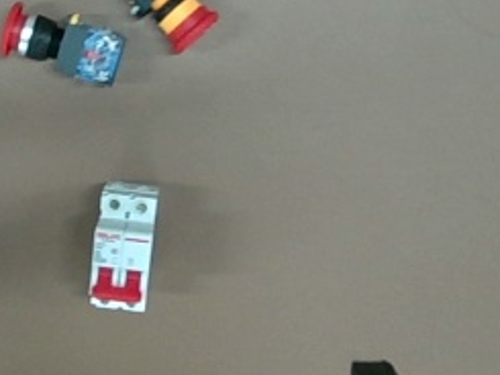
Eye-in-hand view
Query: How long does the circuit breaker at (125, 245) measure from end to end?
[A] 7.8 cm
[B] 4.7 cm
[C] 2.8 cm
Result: [A] 7.8 cm
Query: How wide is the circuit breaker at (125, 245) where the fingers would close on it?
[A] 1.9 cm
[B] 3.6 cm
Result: [B] 3.6 cm
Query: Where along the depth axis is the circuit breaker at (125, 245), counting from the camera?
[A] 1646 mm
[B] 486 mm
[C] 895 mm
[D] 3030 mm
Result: [B] 486 mm
